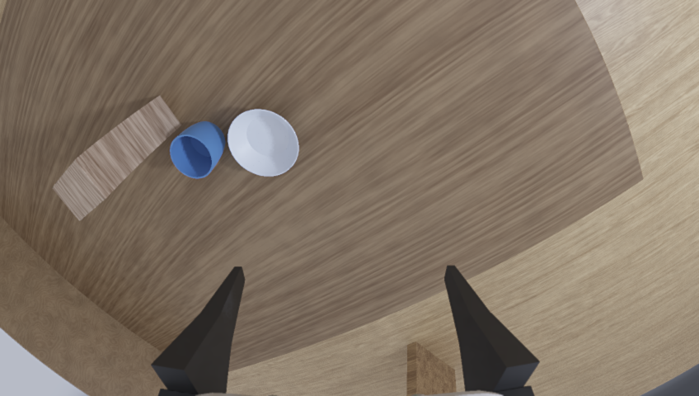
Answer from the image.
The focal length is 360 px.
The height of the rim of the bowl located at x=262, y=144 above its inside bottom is 2.2 cm.
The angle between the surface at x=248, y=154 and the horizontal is 48°.
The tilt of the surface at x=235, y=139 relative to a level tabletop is 53°.
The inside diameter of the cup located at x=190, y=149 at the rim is 6.2 cm.
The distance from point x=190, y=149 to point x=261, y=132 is 11.5 cm.
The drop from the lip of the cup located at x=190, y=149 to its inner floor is 4.9 cm.
